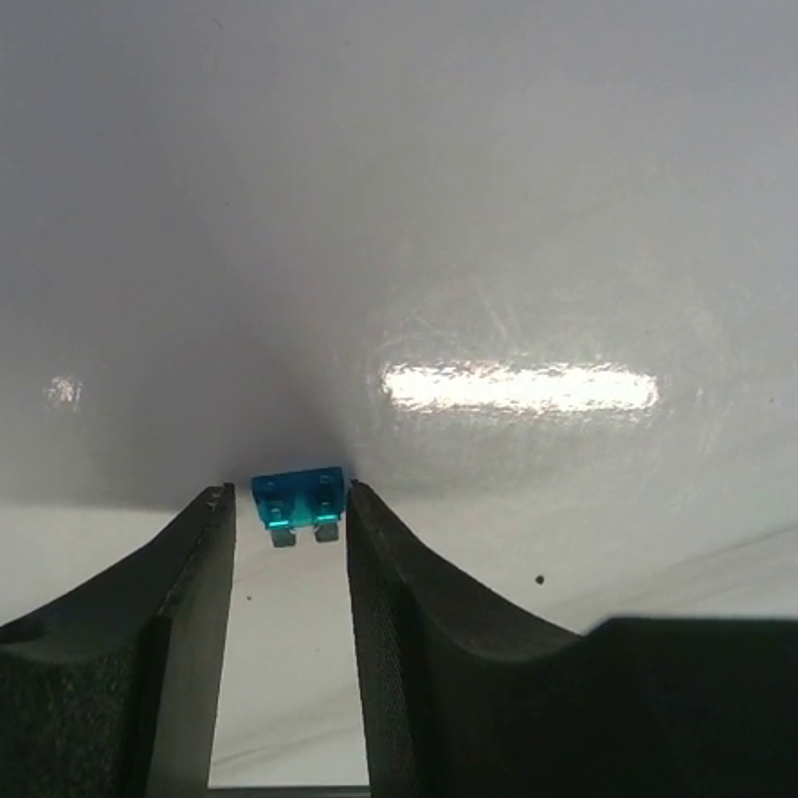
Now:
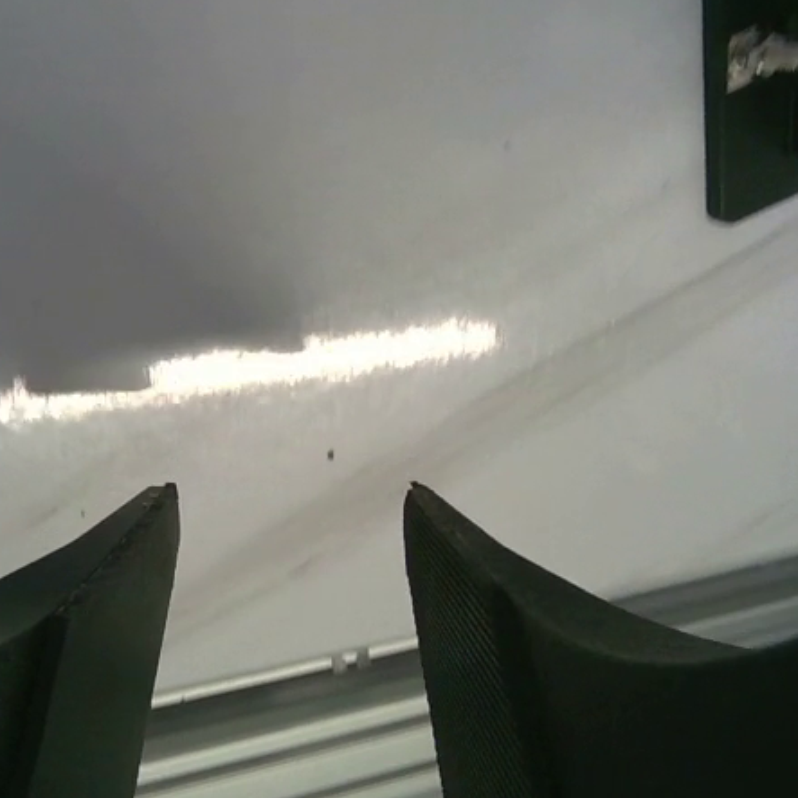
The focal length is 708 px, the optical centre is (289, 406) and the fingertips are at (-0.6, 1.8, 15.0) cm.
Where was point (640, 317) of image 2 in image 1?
out of view
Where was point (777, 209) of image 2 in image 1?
out of view
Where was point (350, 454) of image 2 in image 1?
[562, 581]
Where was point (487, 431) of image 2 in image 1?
[731, 581]
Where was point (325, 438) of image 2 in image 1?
[537, 559]
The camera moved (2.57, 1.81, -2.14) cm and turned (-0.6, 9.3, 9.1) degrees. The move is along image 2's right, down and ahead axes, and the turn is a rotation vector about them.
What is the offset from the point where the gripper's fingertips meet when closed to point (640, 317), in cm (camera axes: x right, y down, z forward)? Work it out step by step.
Match in image 1: out of view, so can't triangulate
Estimated depth ≈ 20.5 cm
Right of the camera = (x − centre x) × depth / focal length = (640 − 289) × 20.5 / 708 = 10.2 cm
Down from the camera = (y − centre y) × depth / focal length = (317 − 406) × 20.5 / 708 = -2.6 cm
Offset = (right, down, depth) − fingertips = (10.2, -2.6, 20.5) − (-0.6, 1.8, 15.0) = (10.8, -4.4, 5.5) cm
Is that point where the fingertips would close? no
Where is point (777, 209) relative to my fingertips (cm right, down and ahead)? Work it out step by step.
Match in image 1: out of view, so can't triangulate
Estimated depth ≈ 20.0 cm
Right of the camera ≈ 14.0 cm
Down from the camera ≈ -5.6 cm
Offset = (right, down, depth) − fingertips = (14.0, -5.6, 20.0) − (-0.6, 1.8, 15.0) = (14.6, -7.4, 5.0) cm
Is that point where the fingertips would close? no
